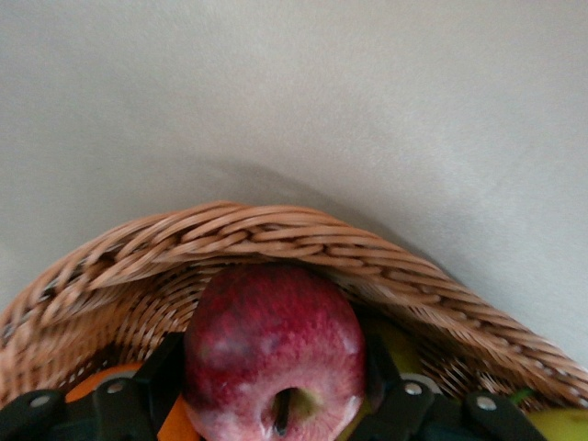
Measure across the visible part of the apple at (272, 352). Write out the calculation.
True size: about 6.7 cm
Endpoints: (185, 352), (365, 352)
Size in pixels = 365 - 185 = 180 px
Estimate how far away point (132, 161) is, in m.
0.182
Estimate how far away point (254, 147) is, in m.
0.183
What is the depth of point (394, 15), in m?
0.166
